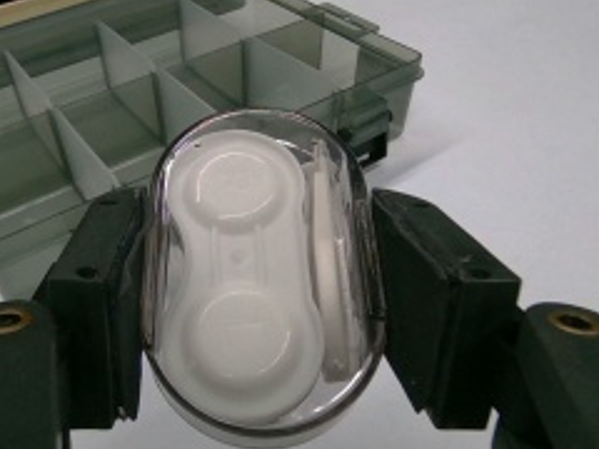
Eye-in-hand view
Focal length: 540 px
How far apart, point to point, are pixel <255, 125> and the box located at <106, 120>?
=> 15.2 centimeters.
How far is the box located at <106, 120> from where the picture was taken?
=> 22.6 centimeters.
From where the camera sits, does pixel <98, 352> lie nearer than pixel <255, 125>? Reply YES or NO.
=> YES.
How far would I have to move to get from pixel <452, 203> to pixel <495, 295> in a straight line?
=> 16.6 centimeters.
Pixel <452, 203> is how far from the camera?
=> 23.7 centimeters.
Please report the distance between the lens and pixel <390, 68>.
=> 23.4 centimeters.
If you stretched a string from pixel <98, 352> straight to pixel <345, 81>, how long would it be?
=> 23.5 centimeters.
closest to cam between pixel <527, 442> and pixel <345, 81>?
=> Pixel <527, 442>.
